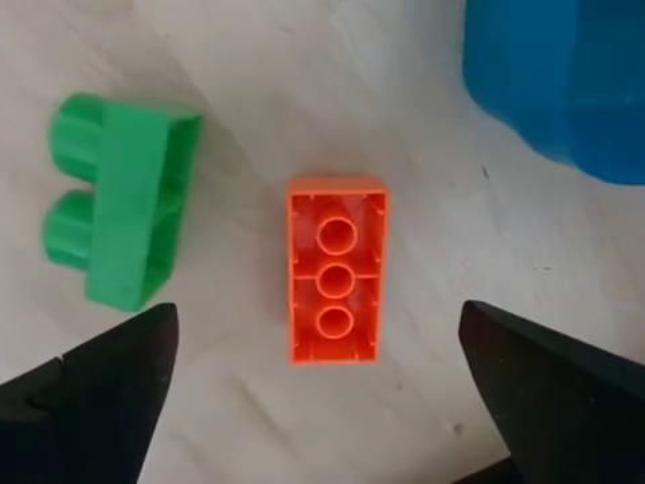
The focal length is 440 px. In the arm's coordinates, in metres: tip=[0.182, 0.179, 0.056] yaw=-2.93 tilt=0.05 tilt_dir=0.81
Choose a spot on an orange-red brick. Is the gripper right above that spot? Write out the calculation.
Orange-red brick: pixel (335, 273)
Where the gripper would land: (312, 249)
Error right in the image ≈ 0.008 m
Error up in the image ≈ -0.009 m
Image right, in the arm's axes = (cos(yaw), sin(yaw)) = (cos(-2.93), sin(-2.93)) = (-0.978, -0.210)
Image up, in the arm's axes = (-sin(yaw), cos(yaw)) = (0.210, -0.978)
Move = error right × image right + error up × image up = 0.008 × (-0.978, -0.210) + (-0.009) × (0.210, -0.978) = (-0.010, 0.007) m
New position = tip + move = (0.182, 0.179) + (-0.010, 0.007) = (0.172, 0.186) m
Distance to move = √((-0.010)² + 0.007²) = 0.012 m
Lined up (within 0.02 m)? 0.012 < 0.02, so yes
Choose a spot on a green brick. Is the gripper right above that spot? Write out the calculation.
Green brick: pixel (120, 202)
Where the gripper would land: (312, 249)
Error right in the image ≈ -0.059 m
Error up in the image ≈ 0.021 m
Image right, in the arm's axes = (cos(yaw), sin(yaw)) = (cos(-2.93), sin(-2.93)) = (-0.978, -0.210)
Image up, in the arm's axes = (-sin(yaw), cos(yaw)) = (0.210, -0.978)
Move = error right × image right + error up × image up = -0.059 × (-0.978, -0.210) + 0.021 × (0.210, -0.978) = (0.062, -0.008) m
New position = tip + move = (0.182, 0.179) + (0.062, -0.008) = (0.244, 0.171) m
Distance to move = √(0.062² + (-0.008)²) = 0.063 m
Lined up (within 0.02 m)? 0.063 ≥ 0.02, so no
